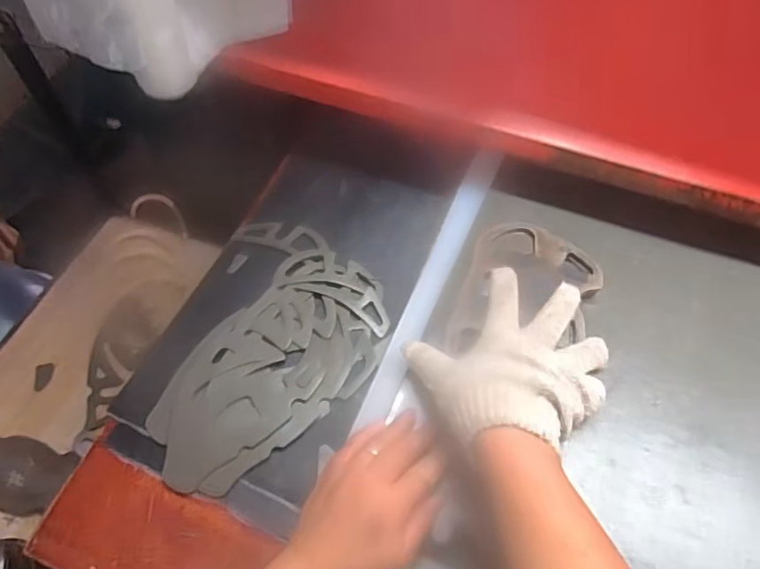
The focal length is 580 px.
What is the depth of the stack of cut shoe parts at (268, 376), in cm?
53.7
